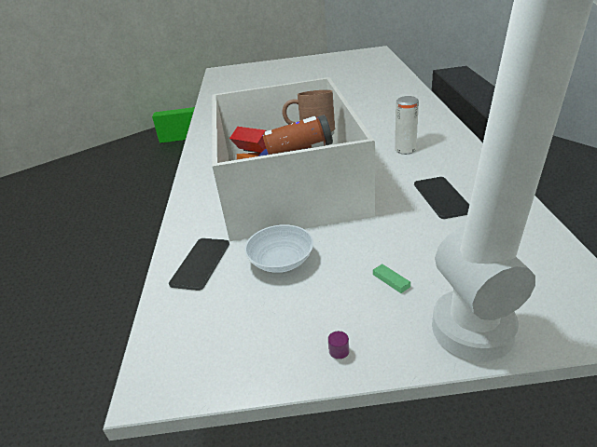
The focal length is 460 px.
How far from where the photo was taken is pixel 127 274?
6.859 ft

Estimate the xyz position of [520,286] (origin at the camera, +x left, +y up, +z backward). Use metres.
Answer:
(-0.275, -0.078, -0.574)

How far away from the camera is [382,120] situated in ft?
4.397

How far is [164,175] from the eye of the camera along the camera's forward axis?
9.383 feet

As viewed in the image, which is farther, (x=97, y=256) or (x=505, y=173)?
(x=97, y=256)

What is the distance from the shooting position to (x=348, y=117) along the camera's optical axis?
3.263ft

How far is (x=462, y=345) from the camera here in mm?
626

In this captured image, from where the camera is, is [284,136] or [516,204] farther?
[284,136]

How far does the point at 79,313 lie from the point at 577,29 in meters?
1.966

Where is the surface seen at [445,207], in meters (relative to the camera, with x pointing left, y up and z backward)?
(-0.297, 0.033, -0.933)

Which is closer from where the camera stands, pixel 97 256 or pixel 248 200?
pixel 248 200

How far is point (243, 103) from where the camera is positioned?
117.1 cm

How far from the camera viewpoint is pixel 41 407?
1.548 metres

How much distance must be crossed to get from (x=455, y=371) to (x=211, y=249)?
19.34 inches

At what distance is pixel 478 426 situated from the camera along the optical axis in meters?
1.345

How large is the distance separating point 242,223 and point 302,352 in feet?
1.043

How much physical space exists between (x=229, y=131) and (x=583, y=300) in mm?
872

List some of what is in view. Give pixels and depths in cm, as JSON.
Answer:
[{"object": "mug", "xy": [312, 106], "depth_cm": 97.5}, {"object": "block", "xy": [249, 139], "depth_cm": 104.3}, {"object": "phone", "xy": [442, 197], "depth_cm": 96.2}, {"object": "bowl", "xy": [279, 248], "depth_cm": 88.2}]
